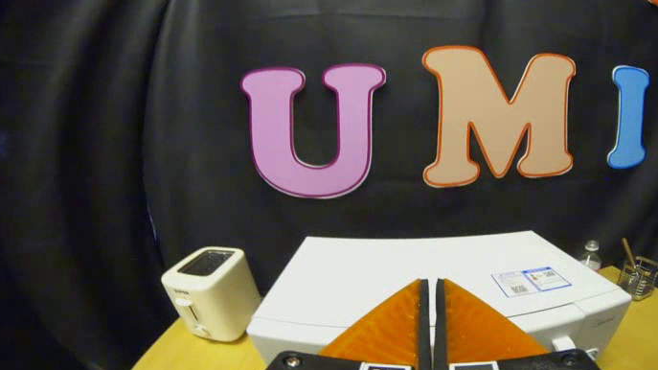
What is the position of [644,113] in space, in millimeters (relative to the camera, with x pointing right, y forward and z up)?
(749, 427, 175)

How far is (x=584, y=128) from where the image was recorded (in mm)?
468

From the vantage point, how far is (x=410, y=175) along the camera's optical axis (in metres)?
0.565

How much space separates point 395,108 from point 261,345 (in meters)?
0.486

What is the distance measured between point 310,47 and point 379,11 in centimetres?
16.3

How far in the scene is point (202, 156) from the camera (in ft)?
2.093

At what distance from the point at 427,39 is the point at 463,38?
74mm

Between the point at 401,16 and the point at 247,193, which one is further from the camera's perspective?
the point at 247,193

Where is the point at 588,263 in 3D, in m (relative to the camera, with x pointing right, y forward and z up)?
(0.457, 0.404, -0.193)

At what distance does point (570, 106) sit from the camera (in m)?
0.467

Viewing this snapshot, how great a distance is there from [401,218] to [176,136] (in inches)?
21.02

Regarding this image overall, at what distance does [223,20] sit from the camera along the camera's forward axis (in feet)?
1.898

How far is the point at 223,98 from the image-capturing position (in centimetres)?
60.7

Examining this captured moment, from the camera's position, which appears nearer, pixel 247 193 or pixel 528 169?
pixel 528 169

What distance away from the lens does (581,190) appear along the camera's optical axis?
0.497 m

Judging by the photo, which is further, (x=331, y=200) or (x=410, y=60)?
(x=331, y=200)

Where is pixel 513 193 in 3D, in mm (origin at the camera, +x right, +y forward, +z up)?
(361, 528, -28)

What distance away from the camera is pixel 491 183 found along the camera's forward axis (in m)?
0.533

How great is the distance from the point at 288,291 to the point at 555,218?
55.7cm

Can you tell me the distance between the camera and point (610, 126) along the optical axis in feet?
1.490

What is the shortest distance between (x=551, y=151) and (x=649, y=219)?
0.432m
